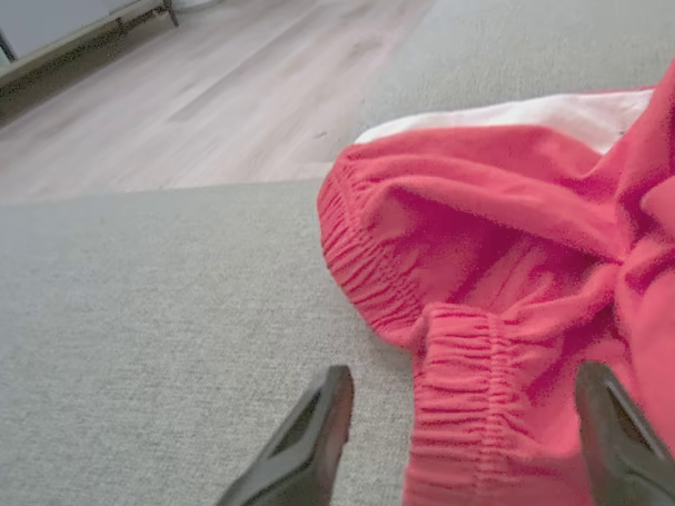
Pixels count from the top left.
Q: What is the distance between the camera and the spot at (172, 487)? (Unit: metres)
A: 0.152
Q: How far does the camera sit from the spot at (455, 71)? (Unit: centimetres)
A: 46.7
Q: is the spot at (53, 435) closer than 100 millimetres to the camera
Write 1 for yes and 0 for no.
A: 0
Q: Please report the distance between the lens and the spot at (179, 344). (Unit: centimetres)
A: 20.7
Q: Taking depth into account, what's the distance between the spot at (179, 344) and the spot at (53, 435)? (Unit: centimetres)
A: 4.7
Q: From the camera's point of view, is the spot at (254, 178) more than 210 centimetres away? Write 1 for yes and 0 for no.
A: 0
